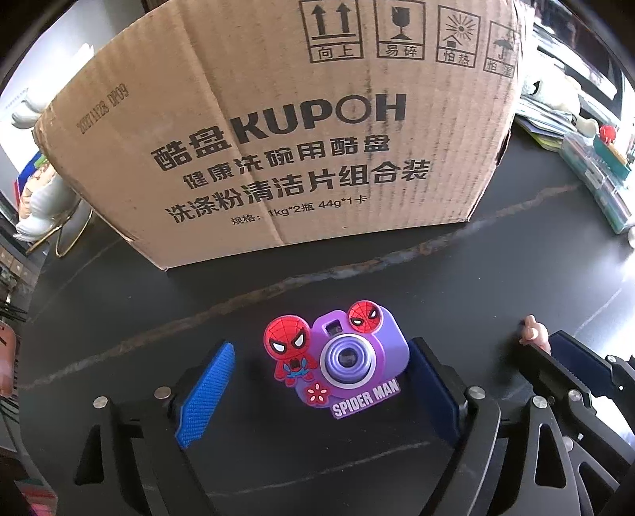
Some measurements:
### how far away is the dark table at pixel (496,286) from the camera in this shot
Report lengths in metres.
0.123 m

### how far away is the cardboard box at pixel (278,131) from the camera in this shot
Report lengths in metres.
0.081 m

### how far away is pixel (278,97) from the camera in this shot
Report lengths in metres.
0.067 m

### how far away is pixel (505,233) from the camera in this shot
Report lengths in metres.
0.139 m

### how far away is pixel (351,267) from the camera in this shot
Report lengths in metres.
0.145 m

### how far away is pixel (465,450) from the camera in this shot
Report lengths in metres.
0.043 m

